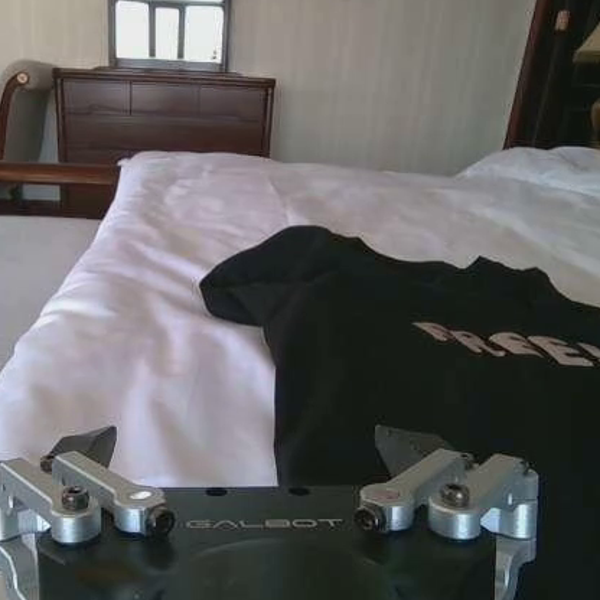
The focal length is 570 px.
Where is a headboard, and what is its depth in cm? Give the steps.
Position in the image: (116, 113)
Endpoints: (58, 116), (270, 116)
Span in pixels = 270 - 58 = 212 px
Real span ≈ 112.6 cm
Distance = focal length · real span / span in pixels = 570 · 112.6 / 212 = 302.7 cm
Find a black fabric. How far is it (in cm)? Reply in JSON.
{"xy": [475, 356], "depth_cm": 45.2}
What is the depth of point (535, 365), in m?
0.455
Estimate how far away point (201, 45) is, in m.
3.314
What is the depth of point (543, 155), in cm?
164.1
